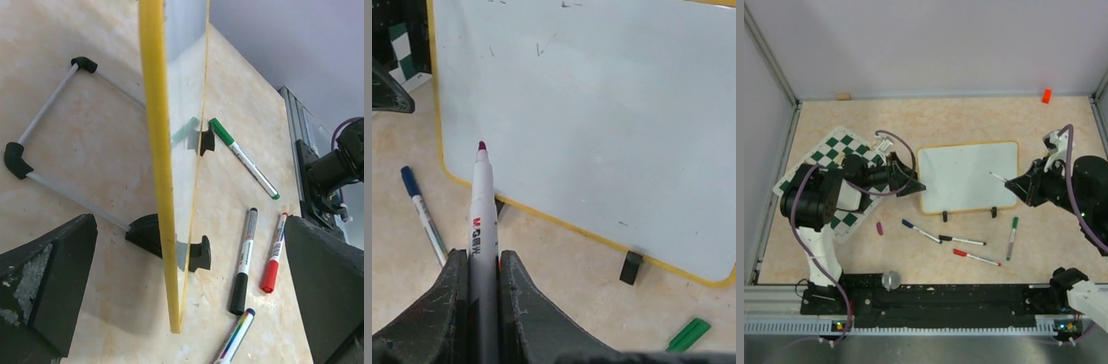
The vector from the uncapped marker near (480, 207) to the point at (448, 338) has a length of 0.078 m.
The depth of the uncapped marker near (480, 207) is 0.148 m.
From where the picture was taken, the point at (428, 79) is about 0.538 m away.
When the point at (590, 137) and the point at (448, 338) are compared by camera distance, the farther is the point at (590, 137).
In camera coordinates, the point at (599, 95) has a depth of 0.333 m.
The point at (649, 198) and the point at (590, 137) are 0.067 m apart.
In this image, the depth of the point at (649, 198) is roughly 0.354 m.
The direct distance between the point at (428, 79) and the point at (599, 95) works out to 0.289 m.
